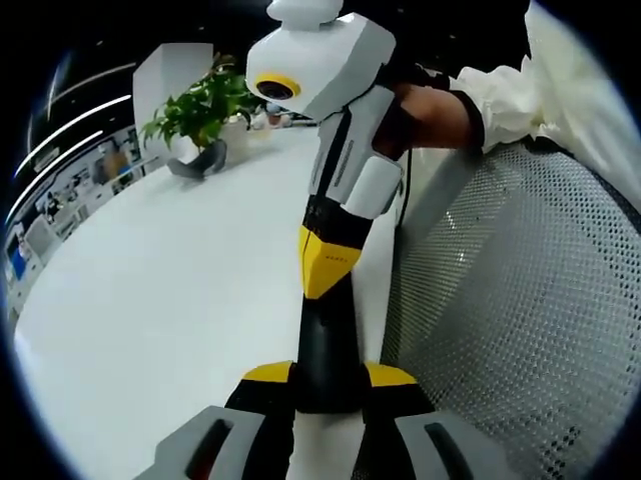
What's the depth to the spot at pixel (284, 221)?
26.3 centimeters
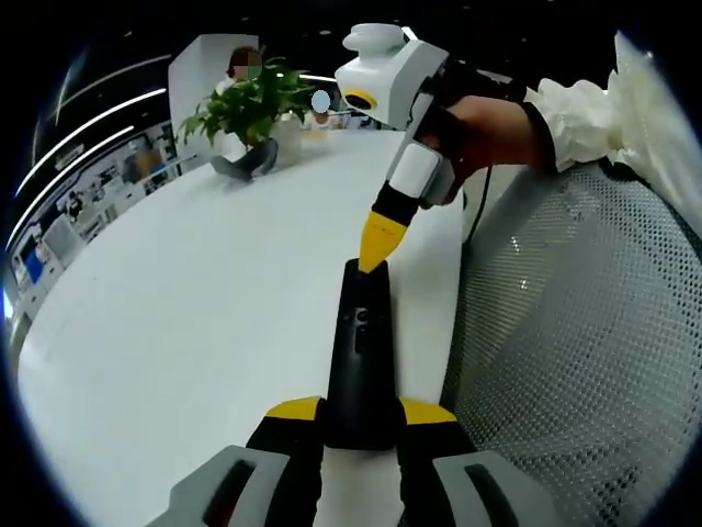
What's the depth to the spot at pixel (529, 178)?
16.7 centimeters
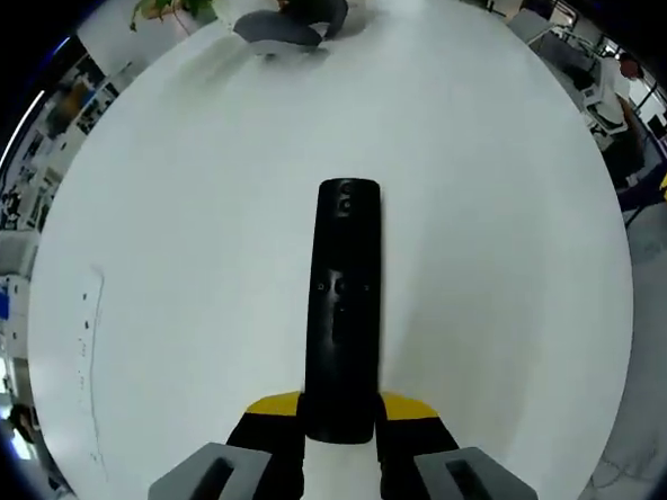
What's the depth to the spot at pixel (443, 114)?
17.7 centimeters
